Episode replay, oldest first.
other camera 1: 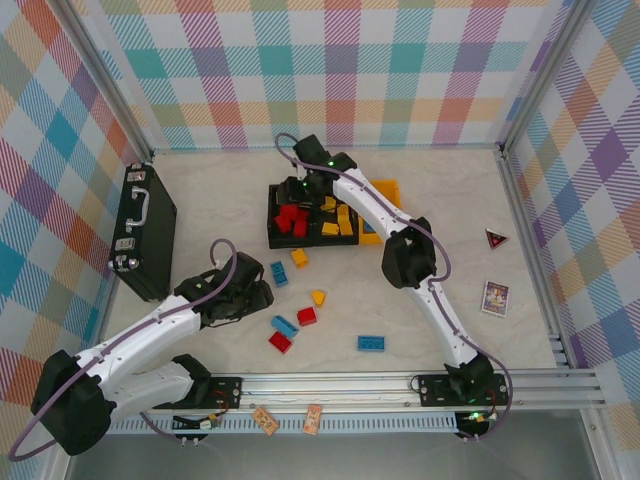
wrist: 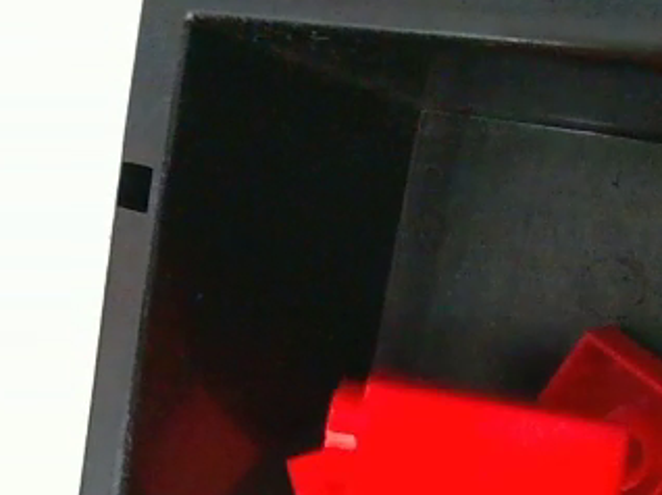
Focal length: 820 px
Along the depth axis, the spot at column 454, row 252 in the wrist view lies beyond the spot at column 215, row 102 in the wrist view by 0.051 meters.
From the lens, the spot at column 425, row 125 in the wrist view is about 0.181 meters away.
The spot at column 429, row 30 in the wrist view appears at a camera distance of 0.099 meters.
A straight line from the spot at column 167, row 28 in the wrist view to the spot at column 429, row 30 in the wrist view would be 0.041 meters long.
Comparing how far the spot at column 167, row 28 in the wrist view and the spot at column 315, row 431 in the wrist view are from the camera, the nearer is the spot at column 167, row 28 in the wrist view.
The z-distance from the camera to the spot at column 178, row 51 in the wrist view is 0.119 meters.
